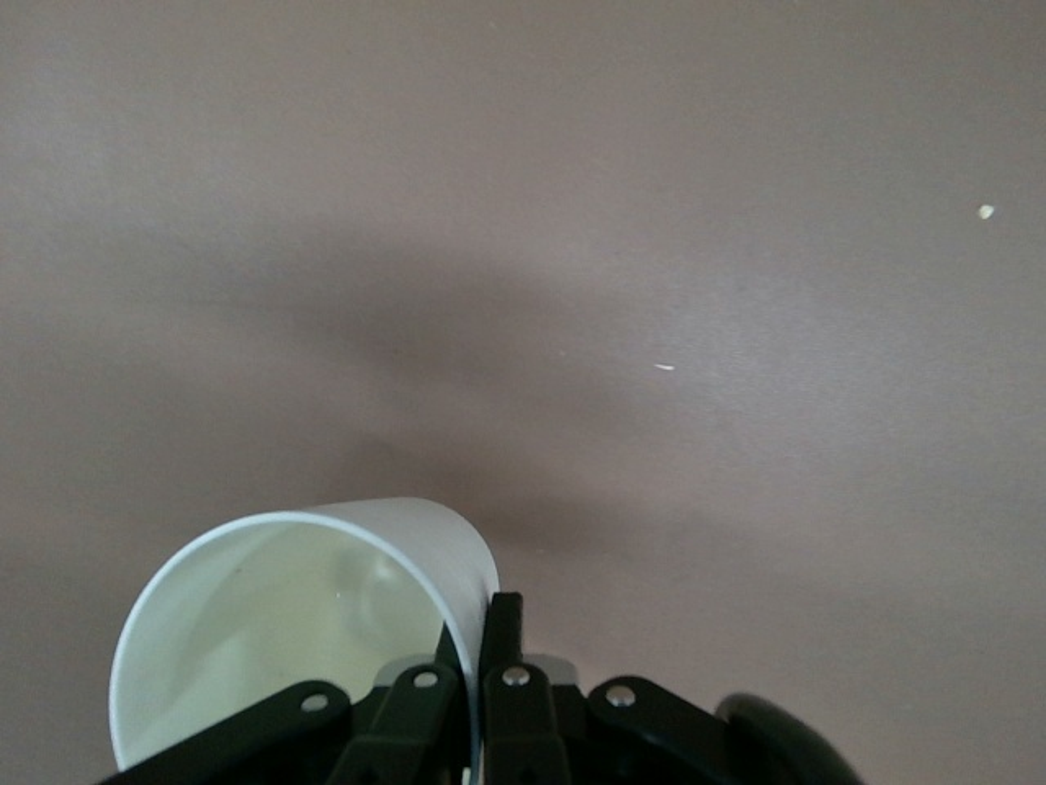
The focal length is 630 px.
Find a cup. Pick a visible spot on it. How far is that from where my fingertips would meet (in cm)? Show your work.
Where the fingertips would meet: pixel (485, 625), depth ≈ 16.4 cm
Cup: pixel (273, 601), depth ≈ 17.9 cm
Ahead = object depth - fingertip depth = 17.9 - 16.4 = 1.5 cm
Right of the fingertips ≈ -6.1 cm
Down from the fingertips ≈ -0.1 cm
Total distance = √(ahead² + right² + down²) = √(1.5² + (-6.1)² + (-0.1)²) = 6.3 cm
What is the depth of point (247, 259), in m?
0.25
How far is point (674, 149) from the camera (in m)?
0.23
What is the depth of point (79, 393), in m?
0.26
